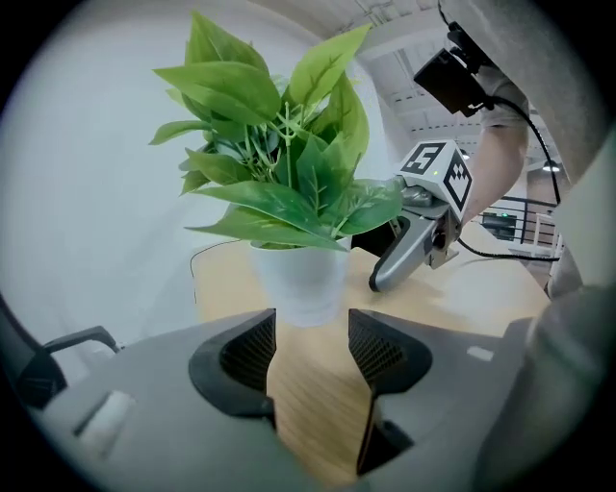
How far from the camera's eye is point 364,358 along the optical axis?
0.238 ft

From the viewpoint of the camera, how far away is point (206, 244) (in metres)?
0.59
